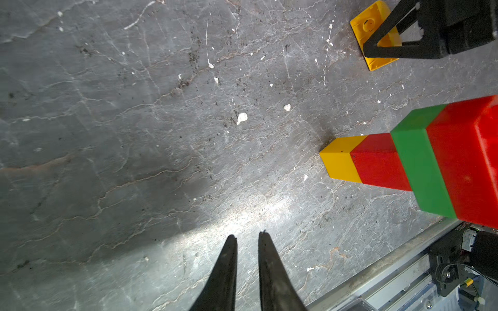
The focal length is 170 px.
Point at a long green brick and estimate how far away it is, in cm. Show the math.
Location: (408, 134)
Edges: (417, 109), (426, 211)
Span in pixels = √((426 − 417)² + (211 − 109)²) = 102 px
Actual span ≈ 6.9 cm
Distance = focal length × actual span / span in pixels = 170 × 6.9 / 102 = 11.5 cm
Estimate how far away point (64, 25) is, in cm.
11.8
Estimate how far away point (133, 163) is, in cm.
13.1
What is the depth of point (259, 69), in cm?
17.0
